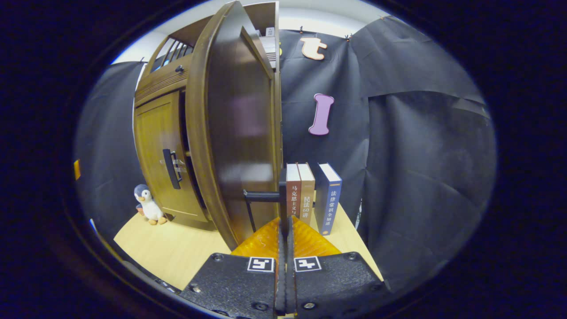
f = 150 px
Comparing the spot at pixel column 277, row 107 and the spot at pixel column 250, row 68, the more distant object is the spot at pixel column 277, row 107.
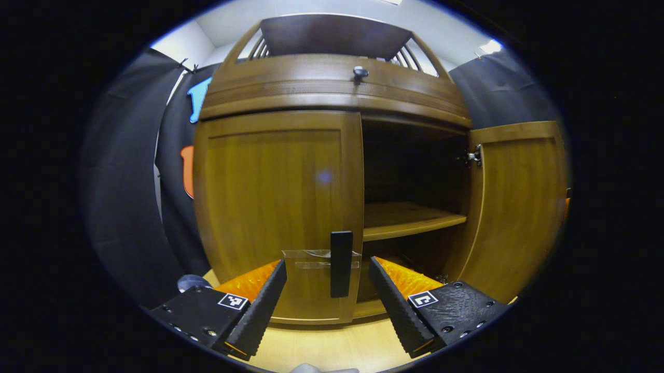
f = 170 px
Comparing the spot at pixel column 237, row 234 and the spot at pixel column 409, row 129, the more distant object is the spot at pixel column 409, row 129.
